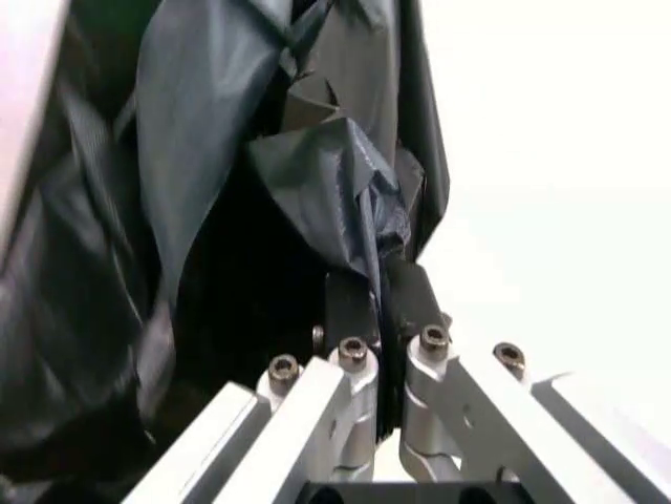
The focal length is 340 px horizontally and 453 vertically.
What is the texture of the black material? Wrinkled and slightly shiny
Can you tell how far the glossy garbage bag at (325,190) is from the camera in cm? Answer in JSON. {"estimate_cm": 11.5}
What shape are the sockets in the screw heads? The sockets in the screw heads are hexagonal.
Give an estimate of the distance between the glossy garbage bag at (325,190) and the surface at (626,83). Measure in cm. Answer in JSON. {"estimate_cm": 30.7}
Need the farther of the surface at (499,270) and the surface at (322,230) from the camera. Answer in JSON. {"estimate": "surface at (499,270)"}
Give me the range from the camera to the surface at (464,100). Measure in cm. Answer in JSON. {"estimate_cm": 29.1}
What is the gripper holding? A black plastic bag
